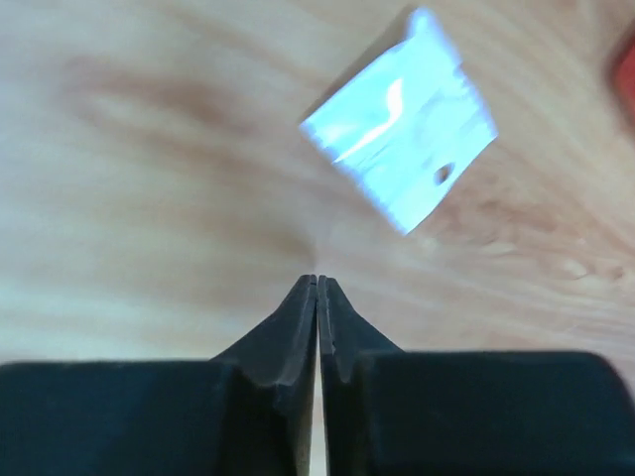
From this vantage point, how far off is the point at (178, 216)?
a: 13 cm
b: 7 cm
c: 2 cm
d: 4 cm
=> a
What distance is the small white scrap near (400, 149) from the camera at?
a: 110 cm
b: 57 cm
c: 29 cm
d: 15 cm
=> d
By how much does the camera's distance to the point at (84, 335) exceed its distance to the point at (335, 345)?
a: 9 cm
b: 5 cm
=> b
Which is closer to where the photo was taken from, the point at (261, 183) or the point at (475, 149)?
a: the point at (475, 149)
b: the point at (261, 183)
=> b
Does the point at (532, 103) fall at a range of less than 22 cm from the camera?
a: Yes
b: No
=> a
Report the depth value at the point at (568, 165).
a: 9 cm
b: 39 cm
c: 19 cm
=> c
